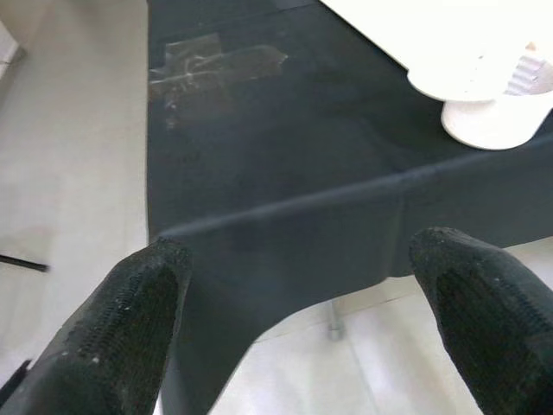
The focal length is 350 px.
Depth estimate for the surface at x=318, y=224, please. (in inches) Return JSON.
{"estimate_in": 11.4}
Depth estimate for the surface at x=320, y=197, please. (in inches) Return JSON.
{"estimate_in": 11.1}
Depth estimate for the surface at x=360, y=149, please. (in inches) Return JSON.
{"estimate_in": 12.1}
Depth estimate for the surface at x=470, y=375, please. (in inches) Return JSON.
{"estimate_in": 2.9}
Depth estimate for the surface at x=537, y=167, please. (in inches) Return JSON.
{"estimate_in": 11.2}
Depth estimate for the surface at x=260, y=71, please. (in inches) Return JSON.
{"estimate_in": 16.2}
